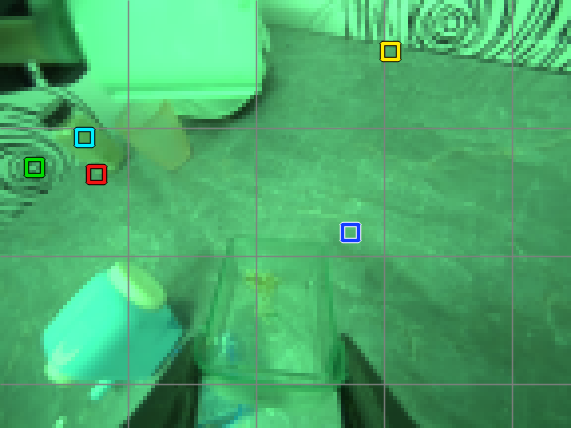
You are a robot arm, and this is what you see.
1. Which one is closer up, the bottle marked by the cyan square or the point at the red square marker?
bottle marked by the cyan square
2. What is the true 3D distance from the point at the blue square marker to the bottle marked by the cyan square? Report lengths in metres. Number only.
0.383
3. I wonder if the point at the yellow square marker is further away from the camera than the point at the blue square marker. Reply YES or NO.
YES
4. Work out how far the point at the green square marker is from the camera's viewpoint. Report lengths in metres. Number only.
0.428
